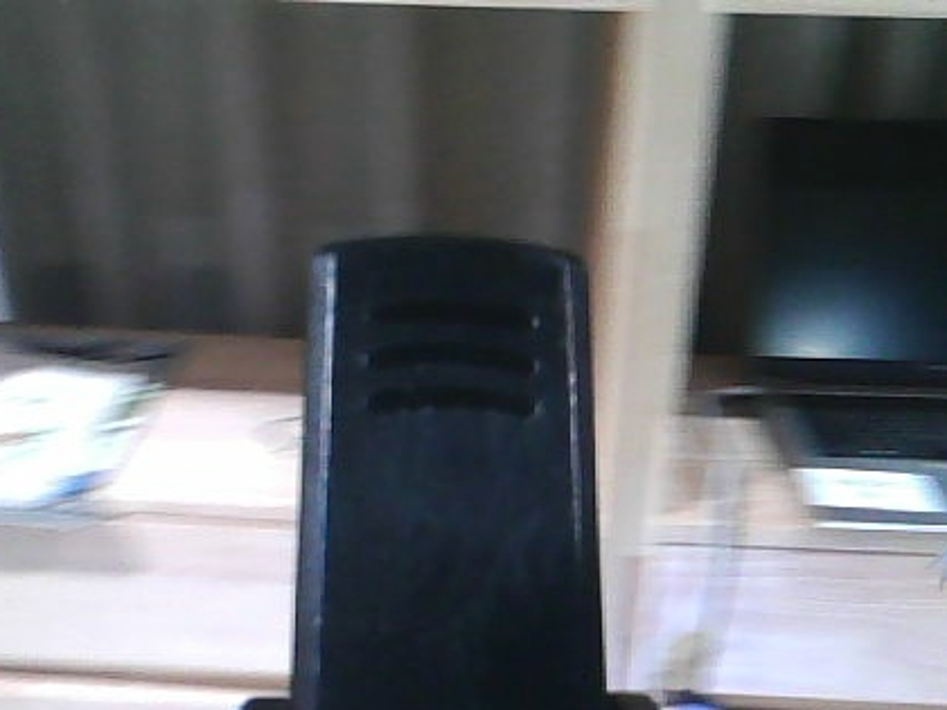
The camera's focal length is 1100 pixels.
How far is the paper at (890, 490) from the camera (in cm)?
71.8
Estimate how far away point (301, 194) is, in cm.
100.6
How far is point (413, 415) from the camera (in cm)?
11.8
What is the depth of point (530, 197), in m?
1.003
